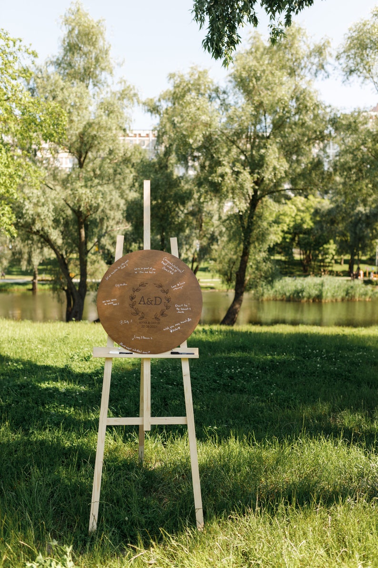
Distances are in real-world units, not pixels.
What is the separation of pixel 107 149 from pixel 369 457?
56.9ft

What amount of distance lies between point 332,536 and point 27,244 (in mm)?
20030

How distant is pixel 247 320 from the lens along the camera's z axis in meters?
25.5

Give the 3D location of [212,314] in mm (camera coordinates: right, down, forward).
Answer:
(1492, 1938, 28000)

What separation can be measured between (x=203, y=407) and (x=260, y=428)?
3.60ft

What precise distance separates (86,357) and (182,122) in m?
10.6

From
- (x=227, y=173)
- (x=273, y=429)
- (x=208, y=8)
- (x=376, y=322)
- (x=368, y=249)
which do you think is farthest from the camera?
(x=368, y=249)

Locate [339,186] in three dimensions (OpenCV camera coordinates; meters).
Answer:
(6.11, -3.95, 17.56)

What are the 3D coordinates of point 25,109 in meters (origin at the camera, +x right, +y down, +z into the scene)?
(-4.37, -4.65, 11.57)

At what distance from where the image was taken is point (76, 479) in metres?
3.83

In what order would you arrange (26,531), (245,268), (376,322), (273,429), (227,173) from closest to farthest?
(26,531)
(273,429)
(227,173)
(245,268)
(376,322)

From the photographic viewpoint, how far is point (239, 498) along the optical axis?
355cm

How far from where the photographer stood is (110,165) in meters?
19.5

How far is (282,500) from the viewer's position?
3385 mm

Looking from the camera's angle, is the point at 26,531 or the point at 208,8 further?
the point at 208,8

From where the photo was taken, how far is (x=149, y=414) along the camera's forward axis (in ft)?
12.9

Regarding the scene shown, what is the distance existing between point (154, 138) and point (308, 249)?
118 ft

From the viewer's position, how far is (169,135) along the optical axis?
2072 centimetres

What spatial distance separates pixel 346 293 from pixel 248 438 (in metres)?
32.6

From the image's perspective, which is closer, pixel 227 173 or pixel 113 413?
pixel 113 413

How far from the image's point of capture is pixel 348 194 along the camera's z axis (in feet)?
56.5

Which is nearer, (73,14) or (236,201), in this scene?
(236,201)

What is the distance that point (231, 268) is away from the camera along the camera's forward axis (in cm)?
2277
